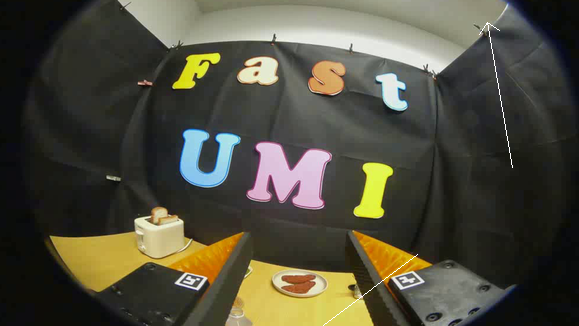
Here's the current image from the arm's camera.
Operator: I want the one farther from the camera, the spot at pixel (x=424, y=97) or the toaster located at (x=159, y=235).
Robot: spot at pixel (x=424, y=97)
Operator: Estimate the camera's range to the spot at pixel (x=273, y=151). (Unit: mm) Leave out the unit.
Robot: 870
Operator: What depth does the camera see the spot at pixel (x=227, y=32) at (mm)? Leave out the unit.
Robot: 1159
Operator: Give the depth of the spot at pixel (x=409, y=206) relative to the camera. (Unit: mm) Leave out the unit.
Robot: 792
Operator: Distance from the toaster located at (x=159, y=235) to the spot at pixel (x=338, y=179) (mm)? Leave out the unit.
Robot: 785
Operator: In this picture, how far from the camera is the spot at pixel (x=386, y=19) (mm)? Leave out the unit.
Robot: 1121
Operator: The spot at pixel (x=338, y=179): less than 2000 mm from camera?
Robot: Yep
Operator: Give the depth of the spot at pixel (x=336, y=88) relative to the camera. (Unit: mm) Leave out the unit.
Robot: 935
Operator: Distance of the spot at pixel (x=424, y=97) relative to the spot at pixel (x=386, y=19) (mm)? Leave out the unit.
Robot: 1121
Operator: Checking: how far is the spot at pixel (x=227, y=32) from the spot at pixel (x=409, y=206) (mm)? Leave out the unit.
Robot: 1876
